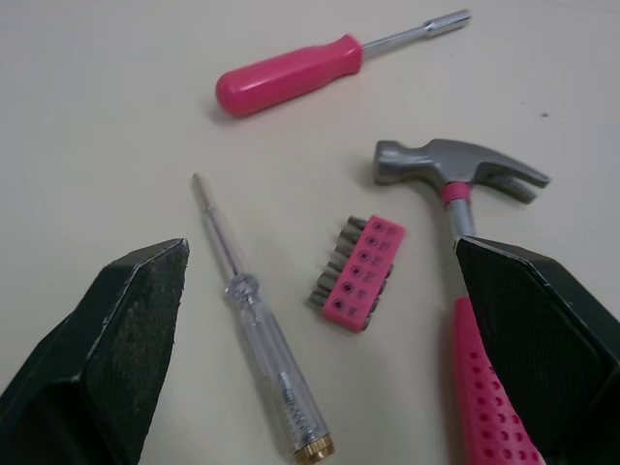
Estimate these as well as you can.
(1) Give the true size of the pink bit holder along its longest axis. No need to be exact. Answer in a sentence.
Solution: It measures roughly 5 cm.
(2) How much distance separates the camera from the pink bit holder? No need to be exact. Tell me briefly.
Solution: Close to 16 cm.
